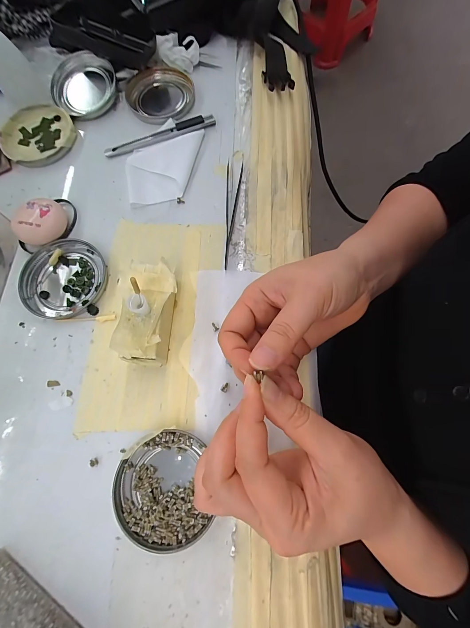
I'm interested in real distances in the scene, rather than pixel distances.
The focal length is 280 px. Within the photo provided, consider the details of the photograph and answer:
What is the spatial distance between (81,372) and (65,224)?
0.15 metres

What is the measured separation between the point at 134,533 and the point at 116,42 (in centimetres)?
50.9

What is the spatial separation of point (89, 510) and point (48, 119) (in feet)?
1.33

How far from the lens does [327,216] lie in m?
1.06

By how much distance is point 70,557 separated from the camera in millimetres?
205

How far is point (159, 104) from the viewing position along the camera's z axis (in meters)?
0.34

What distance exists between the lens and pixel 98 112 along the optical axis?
32.1 cm

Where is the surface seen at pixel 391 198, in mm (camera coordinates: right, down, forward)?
(169, -124, 297)

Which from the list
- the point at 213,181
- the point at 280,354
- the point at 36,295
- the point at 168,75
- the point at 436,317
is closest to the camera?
the point at 280,354

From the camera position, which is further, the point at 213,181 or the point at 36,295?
the point at 213,181

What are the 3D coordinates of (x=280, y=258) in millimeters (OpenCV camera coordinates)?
(45, -54, 269)

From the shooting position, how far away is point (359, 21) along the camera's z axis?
4.564 ft

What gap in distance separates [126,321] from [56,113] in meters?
0.28

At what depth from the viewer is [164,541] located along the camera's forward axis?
201 mm

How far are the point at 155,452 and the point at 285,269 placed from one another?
17.6 centimetres

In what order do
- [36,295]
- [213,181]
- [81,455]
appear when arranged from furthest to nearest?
[213,181], [36,295], [81,455]

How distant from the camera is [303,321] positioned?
0.16m

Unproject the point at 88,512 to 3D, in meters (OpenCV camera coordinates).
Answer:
(-0.113, 0.153, 0.212)

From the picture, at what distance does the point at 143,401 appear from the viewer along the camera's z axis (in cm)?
23.2

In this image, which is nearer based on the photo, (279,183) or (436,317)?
(436,317)

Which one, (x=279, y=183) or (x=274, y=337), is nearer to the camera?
(x=274, y=337)

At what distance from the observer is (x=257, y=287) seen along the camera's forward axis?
0.648 ft

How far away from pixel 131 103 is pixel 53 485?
1.293 ft
